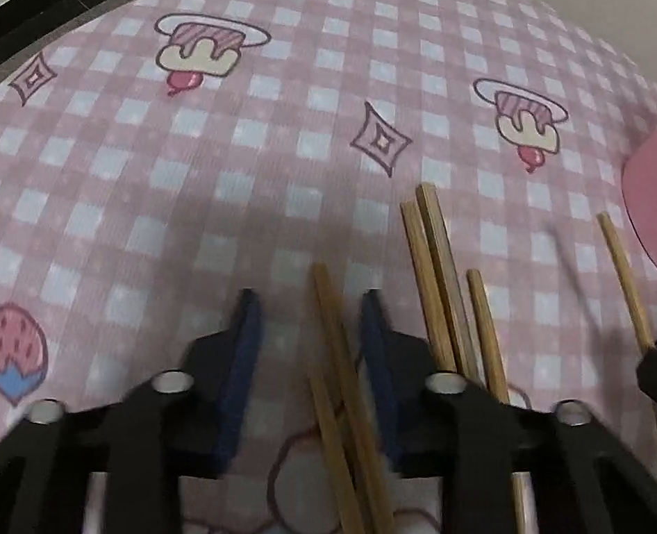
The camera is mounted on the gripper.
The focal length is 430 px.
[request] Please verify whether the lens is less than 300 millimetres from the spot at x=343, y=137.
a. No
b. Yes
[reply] b
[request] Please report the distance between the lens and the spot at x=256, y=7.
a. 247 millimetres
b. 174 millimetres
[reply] b
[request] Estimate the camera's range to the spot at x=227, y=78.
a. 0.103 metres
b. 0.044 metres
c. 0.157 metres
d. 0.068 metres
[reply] c
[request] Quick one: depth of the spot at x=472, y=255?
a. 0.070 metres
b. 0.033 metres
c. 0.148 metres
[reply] c
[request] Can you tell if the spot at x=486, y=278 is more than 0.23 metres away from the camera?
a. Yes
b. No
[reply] b
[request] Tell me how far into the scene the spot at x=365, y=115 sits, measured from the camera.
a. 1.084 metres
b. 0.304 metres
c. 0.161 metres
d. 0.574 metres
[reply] c
